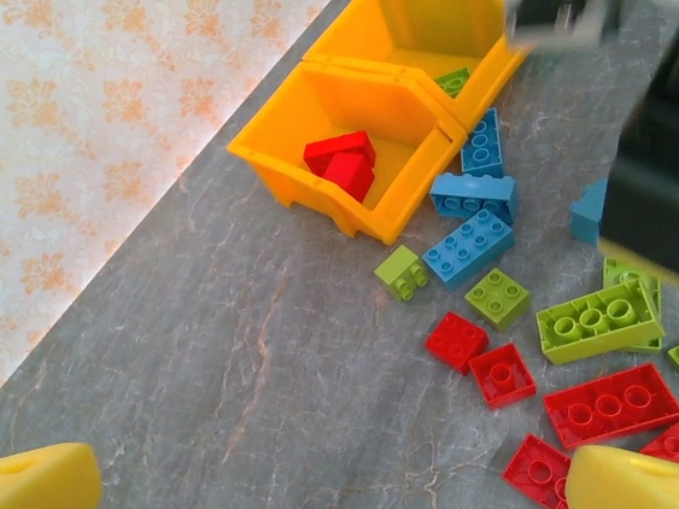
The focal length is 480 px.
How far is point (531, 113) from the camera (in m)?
0.419
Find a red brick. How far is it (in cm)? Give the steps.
Pixel: (543, 469)
Opposite edges: (536, 502), (568, 457)
Size in the image = √((568 − 536)² + (502 − 457)²) = 55 px
True size ≈ 3.2 cm
Depth = focal length × true size / size in the image = 480 × 3.2 / 55 = 27.9 cm
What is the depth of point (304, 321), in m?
0.416
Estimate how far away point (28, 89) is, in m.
0.478
